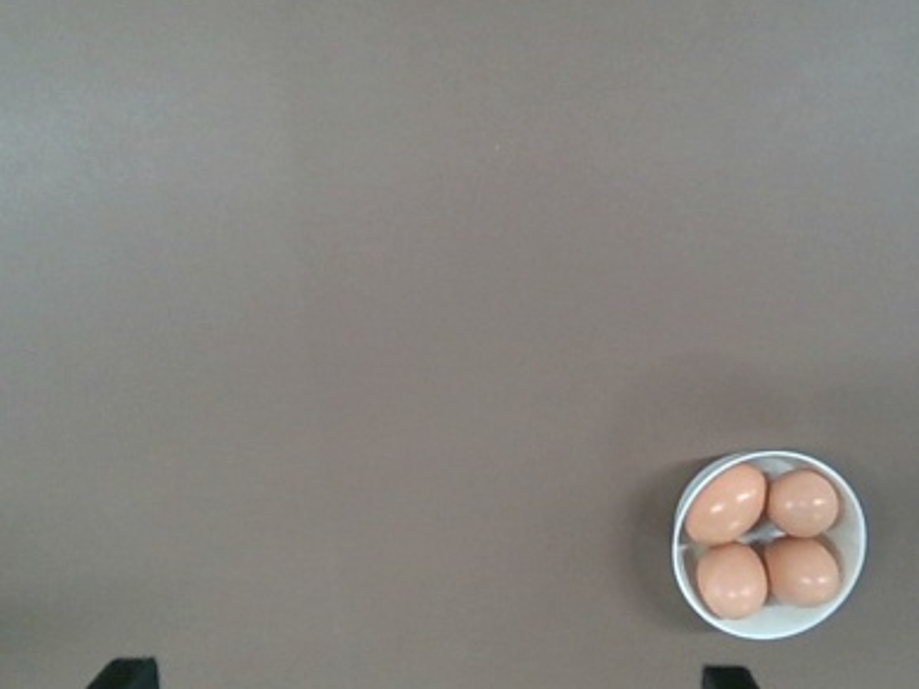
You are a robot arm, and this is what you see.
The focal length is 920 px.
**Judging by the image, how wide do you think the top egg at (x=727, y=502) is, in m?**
A grasp on the top egg at (x=727, y=502) requires a jaw opening of about 0.037 m.

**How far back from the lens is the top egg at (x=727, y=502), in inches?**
The top egg at (x=727, y=502) lies at roughly 21.7 in from the camera.

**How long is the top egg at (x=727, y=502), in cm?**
Based on the photo, the length of the top egg at (x=727, y=502) is estimated at 5.8 cm.

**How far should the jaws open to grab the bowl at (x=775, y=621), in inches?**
The real width of the bowl at (x=775, y=621) is roughly 4.6 in.

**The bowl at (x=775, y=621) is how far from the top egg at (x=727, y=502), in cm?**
As the crow flies, the top egg at (x=727, y=502) to the bowl at (x=775, y=621) is 8.3 cm.

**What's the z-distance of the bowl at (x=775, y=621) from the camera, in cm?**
From the viewpoint of this photo, the bowl at (x=775, y=621) is 56.3 cm away.

